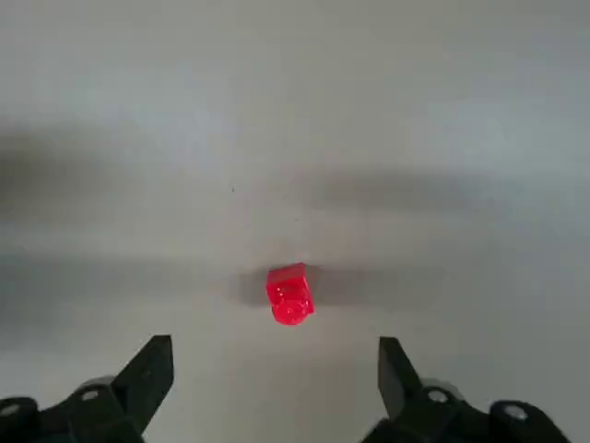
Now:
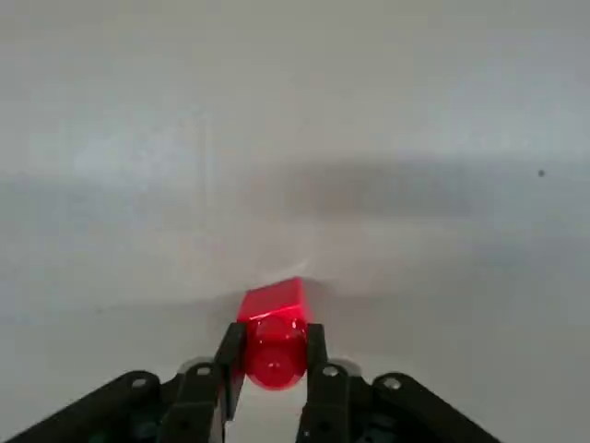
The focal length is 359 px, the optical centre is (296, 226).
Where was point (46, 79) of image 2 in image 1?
[294, 65]
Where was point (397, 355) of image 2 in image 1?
[487, 264]
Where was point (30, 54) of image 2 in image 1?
[287, 49]
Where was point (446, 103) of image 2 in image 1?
[539, 103]
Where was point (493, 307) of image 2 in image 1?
[551, 237]
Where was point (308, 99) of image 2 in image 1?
[454, 93]
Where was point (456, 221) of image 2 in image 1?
[535, 179]
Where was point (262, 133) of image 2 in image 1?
[423, 112]
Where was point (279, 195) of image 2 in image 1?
[428, 152]
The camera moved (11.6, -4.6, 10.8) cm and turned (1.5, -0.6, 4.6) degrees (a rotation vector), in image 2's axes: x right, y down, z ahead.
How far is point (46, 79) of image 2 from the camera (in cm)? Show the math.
Match in image 1: (294, 65)
Lens distortion: small
Without the rotation = (294, 65) rotated by (-1.5, 0.6, -4.6) degrees = (285, 77)
Shift in x = 285 - 46 = 239 px
Pixels from centre = 285 - 296 = -11 px
Depth = (focal length * move right - pixels from centre * move ahead) / shift = (359 * 11.6 - (-11) * 10.8) / 239 = (4164.4 - (-118.8)) / 239 = 4283.2 / 239 = 17.9 cm
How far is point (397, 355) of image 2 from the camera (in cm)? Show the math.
Match in image 1: (487, 264)
Lens distortion: small
Without the rotation = (487, 264) rotated by (-1.5, 0.6, -4.6) degrees = (495, 258)
Shift in x = 495 - 397 = 98 px
Pixels from centre = 495 - 296 = 199 px
Depth = (focal length * move right - pixels from centre * move ahead) / shift = (359 * 11.6 - 199 * 10.8) / 98 = (4164.4 - 2149.2) / 98 = 2015.2 / 98 = 20.6 cm
